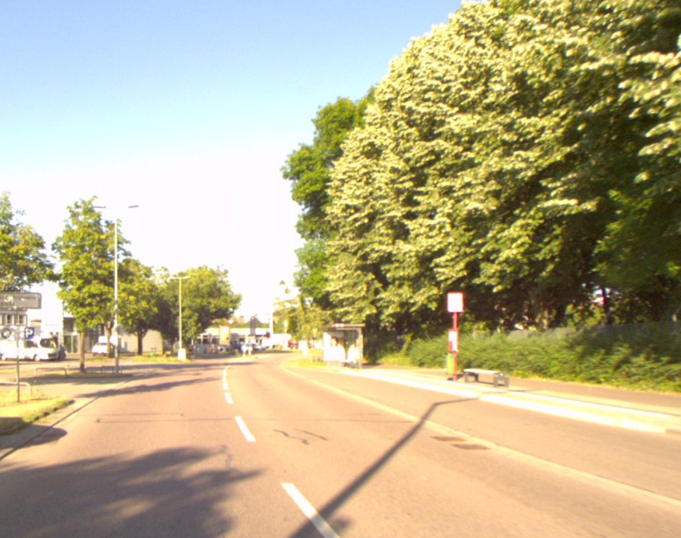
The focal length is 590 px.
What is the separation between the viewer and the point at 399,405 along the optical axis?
51.6 feet

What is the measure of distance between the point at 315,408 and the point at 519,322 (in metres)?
19.6

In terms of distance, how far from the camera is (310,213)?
45300mm

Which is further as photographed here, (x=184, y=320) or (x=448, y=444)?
(x=184, y=320)

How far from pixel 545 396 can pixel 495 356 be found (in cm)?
897

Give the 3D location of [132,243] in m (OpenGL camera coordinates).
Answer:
(-11.40, 1.53, -30.96)

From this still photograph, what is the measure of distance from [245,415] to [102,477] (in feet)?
20.4

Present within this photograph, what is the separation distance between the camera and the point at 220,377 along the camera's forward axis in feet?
82.1

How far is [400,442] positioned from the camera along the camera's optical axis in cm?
1041

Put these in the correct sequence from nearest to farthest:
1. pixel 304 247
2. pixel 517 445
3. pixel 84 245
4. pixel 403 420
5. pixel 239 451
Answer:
1. pixel 239 451
2. pixel 517 445
3. pixel 403 420
4. pixel 84 245
5. pixel 304 247

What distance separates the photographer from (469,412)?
14.5 meters

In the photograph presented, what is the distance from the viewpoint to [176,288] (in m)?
62.9

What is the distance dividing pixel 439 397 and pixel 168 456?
10485 mm

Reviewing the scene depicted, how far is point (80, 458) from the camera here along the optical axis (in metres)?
7.93

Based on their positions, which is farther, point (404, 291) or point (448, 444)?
point (404, 291)

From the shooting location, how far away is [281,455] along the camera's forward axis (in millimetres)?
8580

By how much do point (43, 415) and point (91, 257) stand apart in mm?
17542

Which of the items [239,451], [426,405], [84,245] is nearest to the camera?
[239,451]

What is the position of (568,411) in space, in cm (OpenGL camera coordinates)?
(435, -294, -1321)

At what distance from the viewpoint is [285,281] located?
4193 centimetres

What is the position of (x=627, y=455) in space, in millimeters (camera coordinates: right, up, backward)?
(3976, -2757, -9655)

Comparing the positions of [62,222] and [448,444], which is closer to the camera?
[448,444]

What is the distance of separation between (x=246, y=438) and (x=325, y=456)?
187cm
